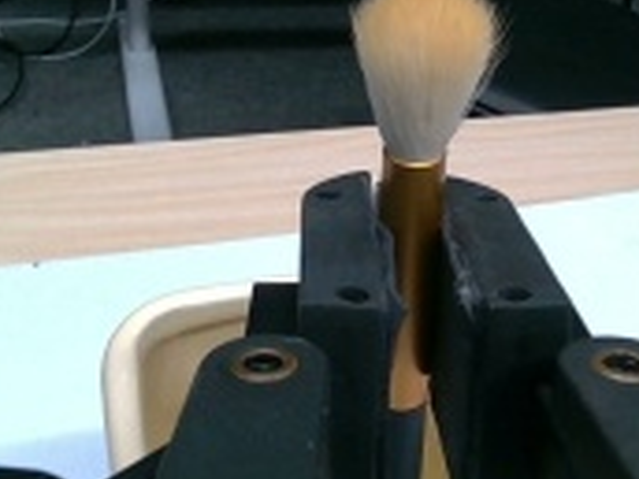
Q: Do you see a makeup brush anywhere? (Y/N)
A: Y
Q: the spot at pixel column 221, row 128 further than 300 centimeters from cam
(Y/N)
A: N
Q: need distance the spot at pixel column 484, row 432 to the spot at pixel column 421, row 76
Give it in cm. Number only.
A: 4
